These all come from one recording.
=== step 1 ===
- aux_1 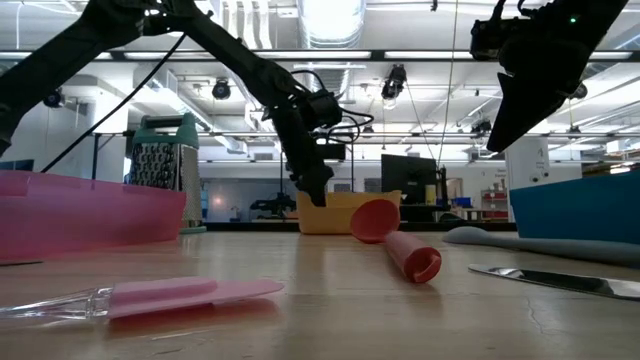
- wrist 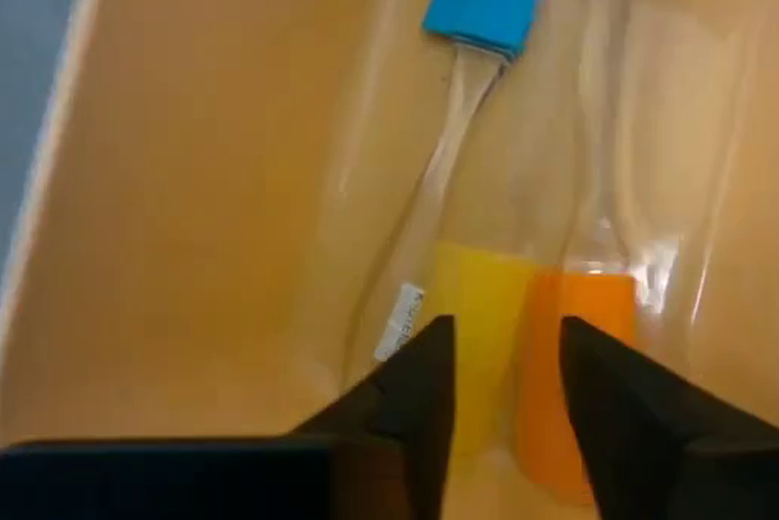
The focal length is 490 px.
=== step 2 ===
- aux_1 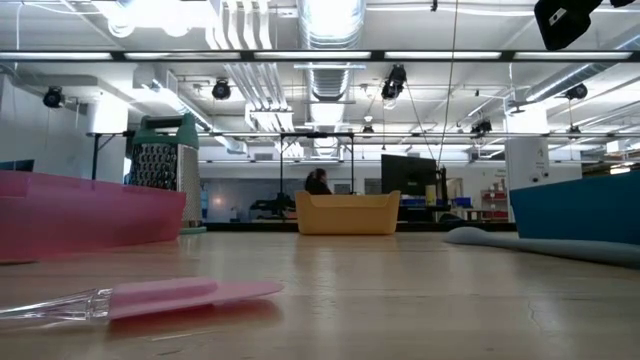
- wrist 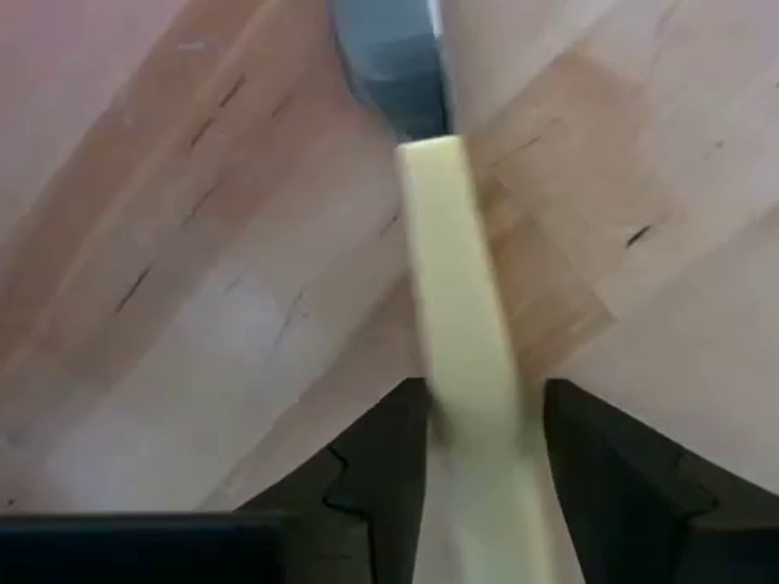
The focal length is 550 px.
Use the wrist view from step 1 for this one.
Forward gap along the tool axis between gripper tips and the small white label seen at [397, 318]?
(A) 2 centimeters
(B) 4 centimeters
B
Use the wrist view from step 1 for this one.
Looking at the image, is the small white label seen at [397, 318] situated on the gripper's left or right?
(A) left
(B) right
A
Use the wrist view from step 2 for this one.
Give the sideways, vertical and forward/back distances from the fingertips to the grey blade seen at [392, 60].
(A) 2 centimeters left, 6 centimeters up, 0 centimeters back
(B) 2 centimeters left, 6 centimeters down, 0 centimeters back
A
